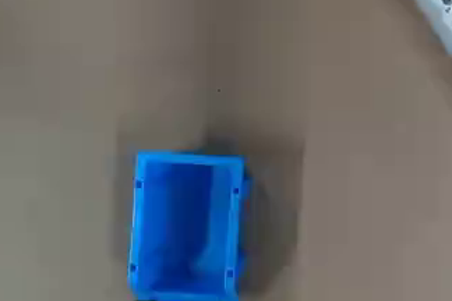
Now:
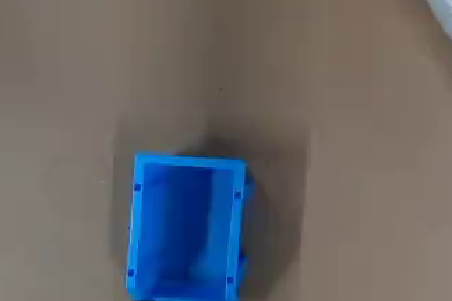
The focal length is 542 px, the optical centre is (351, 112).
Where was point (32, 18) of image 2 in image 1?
[36, 24]
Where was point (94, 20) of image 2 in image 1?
[96, 25]
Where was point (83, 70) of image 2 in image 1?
[85, 73]
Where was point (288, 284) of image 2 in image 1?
[286, 279]
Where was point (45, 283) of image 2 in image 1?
[49, 281]
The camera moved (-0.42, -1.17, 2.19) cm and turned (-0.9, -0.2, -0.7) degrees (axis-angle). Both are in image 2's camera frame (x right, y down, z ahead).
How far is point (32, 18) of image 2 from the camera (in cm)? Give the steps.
In image 1: (36, 24)
Lens distortion: small
Without the rotation = (36, 24) rotated by (0.9, 0.2, 0.7) degrees = (39, 12)
Shift in x = 39 − 32 = 7 px, too small to triangulate
Depth ≈ 62.3 cm
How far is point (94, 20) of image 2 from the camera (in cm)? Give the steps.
In image 1: (96, 25)
Lens distortion: small
Without the rotation = (96, 25) rotated by (0.9, 0.2, 0.7) degrees = (99, 13)
Shift in y = 13 − 20 = -7 px, too small to triangulate
Depth ≈ 62.4 cm
